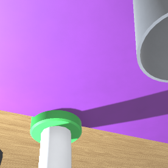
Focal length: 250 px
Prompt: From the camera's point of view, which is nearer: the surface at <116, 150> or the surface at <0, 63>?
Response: surface at <0, 63>

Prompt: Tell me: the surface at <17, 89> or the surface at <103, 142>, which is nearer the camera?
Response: surface at <17, 89>

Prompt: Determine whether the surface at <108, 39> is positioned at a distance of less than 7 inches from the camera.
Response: no

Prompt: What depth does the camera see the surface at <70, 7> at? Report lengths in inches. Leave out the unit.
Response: 12.1

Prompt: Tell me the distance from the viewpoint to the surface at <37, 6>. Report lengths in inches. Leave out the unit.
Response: 12.1

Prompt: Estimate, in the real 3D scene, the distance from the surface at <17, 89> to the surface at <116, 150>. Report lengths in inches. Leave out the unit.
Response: 82.1

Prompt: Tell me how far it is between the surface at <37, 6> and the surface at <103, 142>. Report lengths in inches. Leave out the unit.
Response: 79.7

